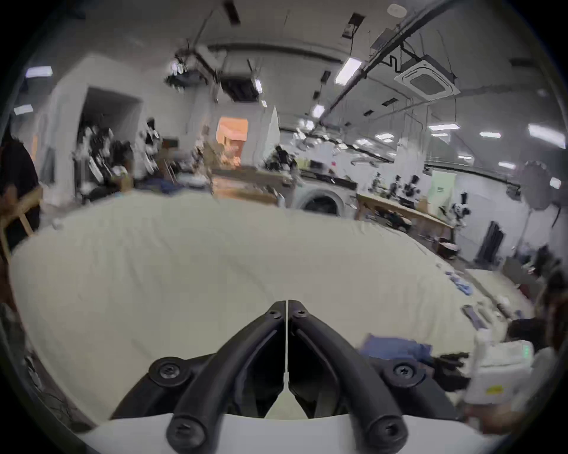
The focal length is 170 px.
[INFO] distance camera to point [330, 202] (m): 1.524
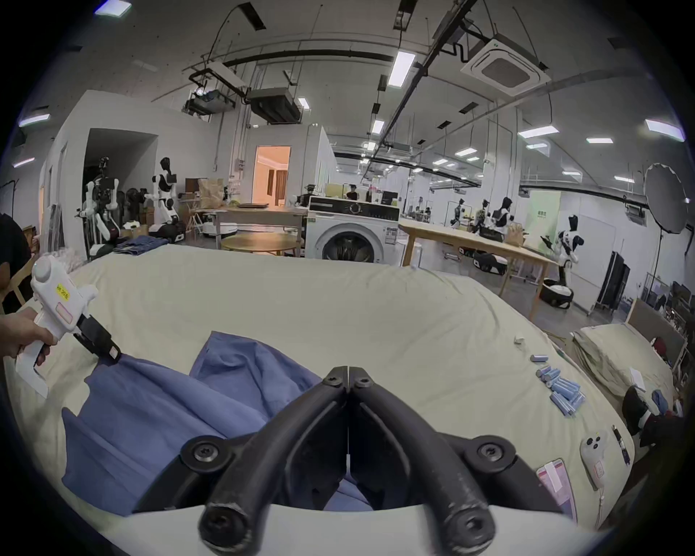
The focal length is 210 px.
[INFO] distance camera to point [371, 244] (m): 1.314
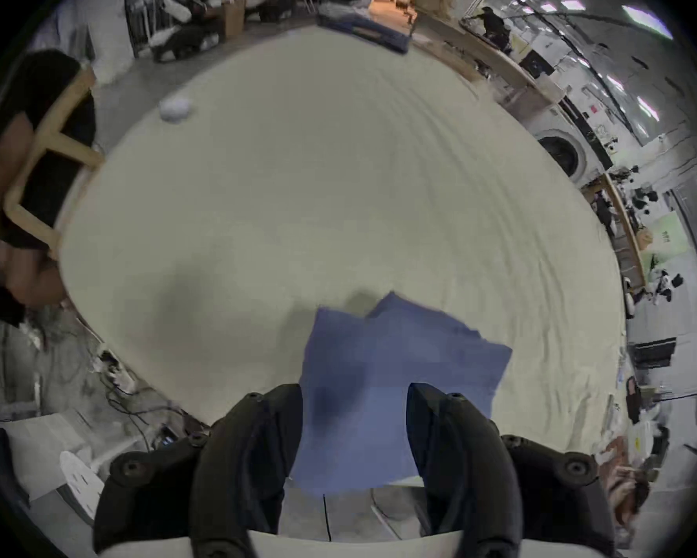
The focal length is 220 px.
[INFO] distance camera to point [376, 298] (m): 0.230
